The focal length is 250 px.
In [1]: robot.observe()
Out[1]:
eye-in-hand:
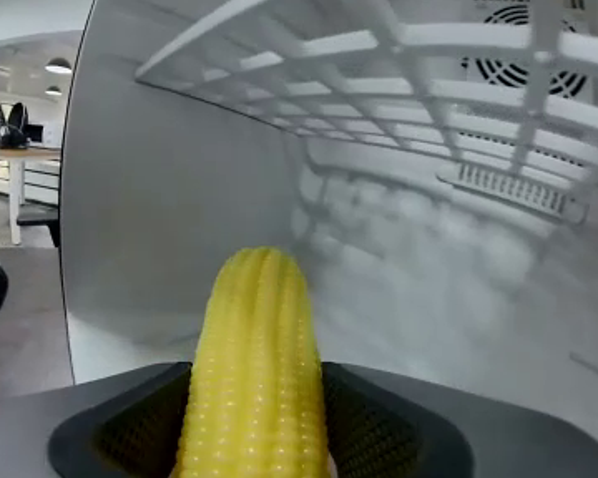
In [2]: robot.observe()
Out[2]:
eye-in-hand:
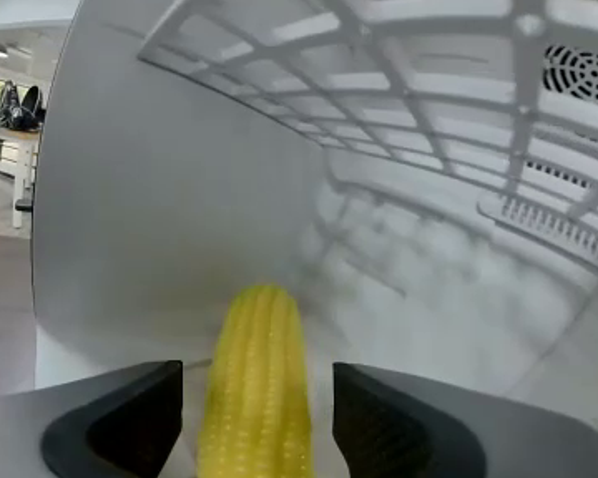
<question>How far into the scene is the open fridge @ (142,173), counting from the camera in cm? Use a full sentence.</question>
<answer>The z-distance from the camera to the open fridge @ (142,173) is 11.8 cm.</answer>
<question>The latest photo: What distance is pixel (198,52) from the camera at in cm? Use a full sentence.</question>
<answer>Pixel (198,52) lies at roughly 8.3 cm from the camera.</answer>
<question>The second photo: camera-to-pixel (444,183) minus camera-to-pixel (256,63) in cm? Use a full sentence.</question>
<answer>The range offset of pixel (444,183) beyond pixel (256,63) is 8.4 cm.</answer>
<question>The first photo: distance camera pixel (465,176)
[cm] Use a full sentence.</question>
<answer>Pixel (465,176) sits 16.6 cm from the camera.</answer>
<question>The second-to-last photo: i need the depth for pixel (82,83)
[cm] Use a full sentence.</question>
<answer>From the lens, pixel (82,83) is about 9.7 cm away.</answer>
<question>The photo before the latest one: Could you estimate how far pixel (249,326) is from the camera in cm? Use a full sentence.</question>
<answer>The camera's distance to pixel (249,326) comes out to 8.8 cm.</answer>
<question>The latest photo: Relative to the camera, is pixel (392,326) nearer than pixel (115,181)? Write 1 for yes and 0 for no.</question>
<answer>0</answer>
